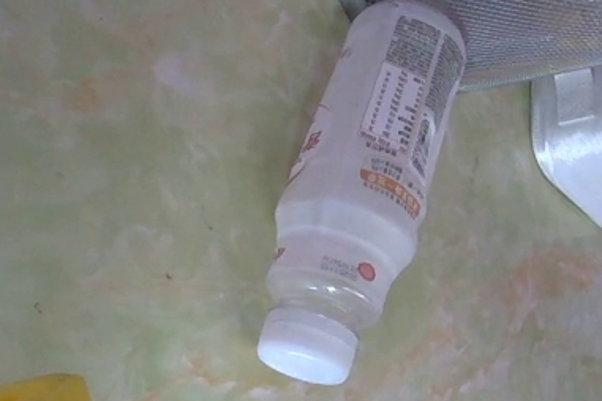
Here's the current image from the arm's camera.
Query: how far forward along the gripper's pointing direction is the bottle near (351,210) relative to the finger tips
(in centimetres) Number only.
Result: 15
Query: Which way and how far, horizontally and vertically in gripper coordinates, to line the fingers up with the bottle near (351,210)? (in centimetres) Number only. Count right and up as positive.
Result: -1, -7
